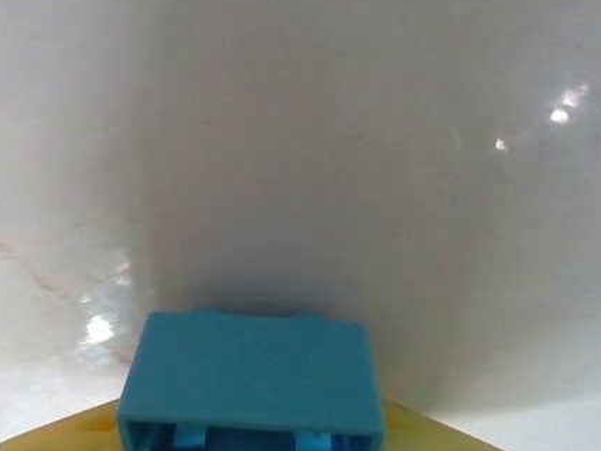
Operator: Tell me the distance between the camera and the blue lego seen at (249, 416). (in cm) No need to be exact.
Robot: 7cm
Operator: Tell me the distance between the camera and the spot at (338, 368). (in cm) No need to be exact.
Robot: 7cm
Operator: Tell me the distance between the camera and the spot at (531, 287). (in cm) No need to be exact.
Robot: 9cm
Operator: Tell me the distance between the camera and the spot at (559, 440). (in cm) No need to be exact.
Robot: 10cm
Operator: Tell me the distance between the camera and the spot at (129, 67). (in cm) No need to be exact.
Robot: 7cm
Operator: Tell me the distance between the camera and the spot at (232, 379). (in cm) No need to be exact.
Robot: 7cm
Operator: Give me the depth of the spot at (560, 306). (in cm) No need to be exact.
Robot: 9cm
